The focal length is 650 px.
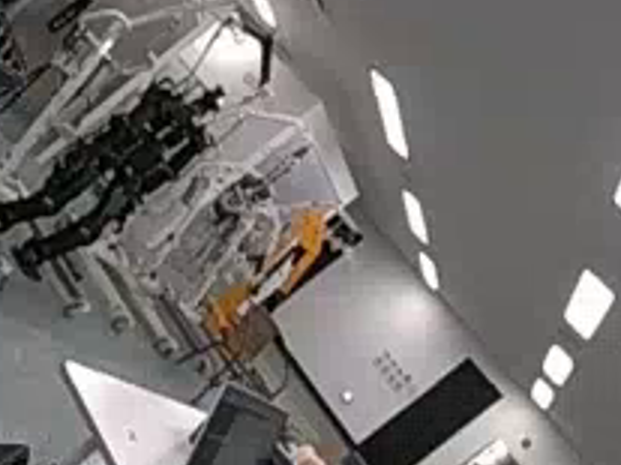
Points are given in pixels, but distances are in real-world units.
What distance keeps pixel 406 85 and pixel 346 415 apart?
433.3 cm

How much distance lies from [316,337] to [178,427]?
21.793 feet

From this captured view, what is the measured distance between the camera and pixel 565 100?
3444 mm

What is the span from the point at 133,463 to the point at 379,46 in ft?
14.578

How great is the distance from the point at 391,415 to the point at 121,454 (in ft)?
23.593

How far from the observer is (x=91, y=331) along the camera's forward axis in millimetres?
3493

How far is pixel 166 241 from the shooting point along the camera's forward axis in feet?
17.340

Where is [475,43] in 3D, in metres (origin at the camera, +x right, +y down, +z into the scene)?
(0.926, -1.070, 3.812)

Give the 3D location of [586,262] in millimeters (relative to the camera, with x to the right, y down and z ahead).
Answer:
(1866, 209, 4554)

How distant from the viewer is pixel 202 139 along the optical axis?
3.388m

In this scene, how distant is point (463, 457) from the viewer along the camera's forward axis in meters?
7.987

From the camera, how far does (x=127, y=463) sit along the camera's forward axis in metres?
1.040

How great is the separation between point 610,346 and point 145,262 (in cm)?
374.2

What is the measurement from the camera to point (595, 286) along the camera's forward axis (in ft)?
15.404

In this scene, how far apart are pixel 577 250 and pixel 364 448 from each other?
4381 mm

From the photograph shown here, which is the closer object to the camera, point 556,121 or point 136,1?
point 556,121

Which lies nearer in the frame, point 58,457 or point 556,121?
point 58,457

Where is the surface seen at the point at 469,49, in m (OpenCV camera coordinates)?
(0.921, -1.069, 3.930)

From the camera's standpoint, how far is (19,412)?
230.3 cm

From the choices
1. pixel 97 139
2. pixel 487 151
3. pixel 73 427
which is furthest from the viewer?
pixel 487 151

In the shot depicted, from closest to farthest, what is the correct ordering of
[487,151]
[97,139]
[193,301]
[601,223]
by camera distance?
1. [97,139]
2. [601,223]
3. [487,151]
4. [193,301]

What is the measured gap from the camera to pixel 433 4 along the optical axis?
3.941 meters
